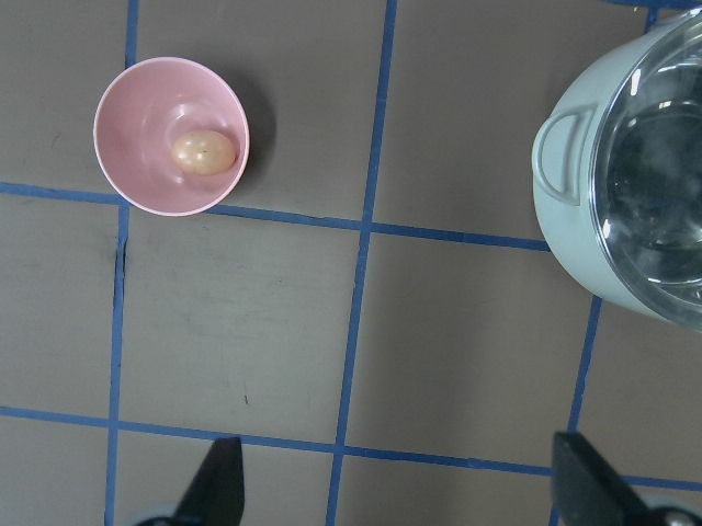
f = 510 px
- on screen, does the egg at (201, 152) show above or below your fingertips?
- above
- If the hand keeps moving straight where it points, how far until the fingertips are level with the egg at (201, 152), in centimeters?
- roughly 31.2 centimeters
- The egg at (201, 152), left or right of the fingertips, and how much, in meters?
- left 0.150 meters
